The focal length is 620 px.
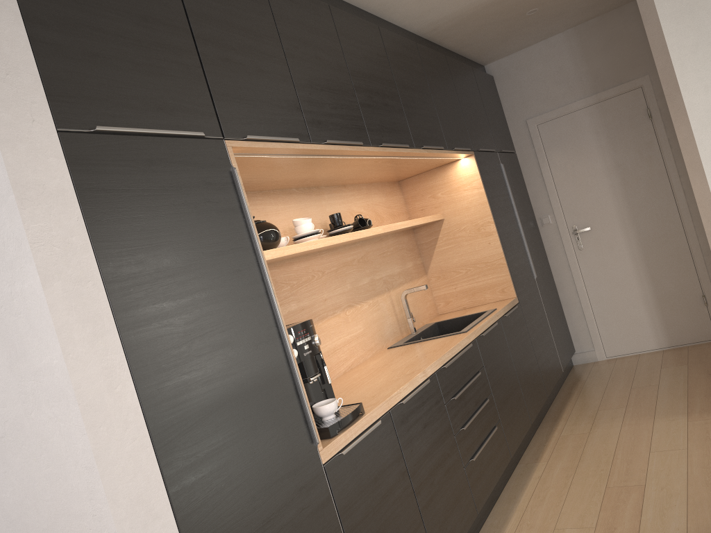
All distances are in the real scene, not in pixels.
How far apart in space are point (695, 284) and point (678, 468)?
2.30 metres

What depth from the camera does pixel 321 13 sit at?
9.12 feet

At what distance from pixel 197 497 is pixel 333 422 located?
692 millimetres

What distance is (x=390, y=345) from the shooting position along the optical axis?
3779 mm

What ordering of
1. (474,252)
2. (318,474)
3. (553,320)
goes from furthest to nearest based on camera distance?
(553,320)
(474,252)
(318,474)

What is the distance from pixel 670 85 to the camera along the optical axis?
3.33 metres

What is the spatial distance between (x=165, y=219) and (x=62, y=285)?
0.38 metres

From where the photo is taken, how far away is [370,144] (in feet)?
9.42

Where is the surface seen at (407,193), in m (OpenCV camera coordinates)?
(0.38, -0.53, 4.50)

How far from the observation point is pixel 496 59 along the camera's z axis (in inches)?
205

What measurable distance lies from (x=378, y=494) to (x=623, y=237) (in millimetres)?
3646

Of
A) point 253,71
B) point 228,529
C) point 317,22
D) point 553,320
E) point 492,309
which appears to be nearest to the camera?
point 228,529

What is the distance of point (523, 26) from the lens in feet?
14.8

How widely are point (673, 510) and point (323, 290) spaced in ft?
6.26

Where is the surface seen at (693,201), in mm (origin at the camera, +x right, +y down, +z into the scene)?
(2595, -498, 4721)

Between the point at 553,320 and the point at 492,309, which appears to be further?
the point at 553,320

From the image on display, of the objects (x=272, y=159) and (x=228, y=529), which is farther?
(x=272, y=159)

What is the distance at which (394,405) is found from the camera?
2.48 m

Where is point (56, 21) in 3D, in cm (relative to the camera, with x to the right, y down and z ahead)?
(-74, -61, 153)

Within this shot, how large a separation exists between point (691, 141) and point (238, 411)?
9.41 feet

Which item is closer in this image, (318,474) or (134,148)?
(134,148)

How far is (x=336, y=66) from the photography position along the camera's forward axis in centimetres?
277

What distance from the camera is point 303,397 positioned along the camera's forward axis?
1.96 metres
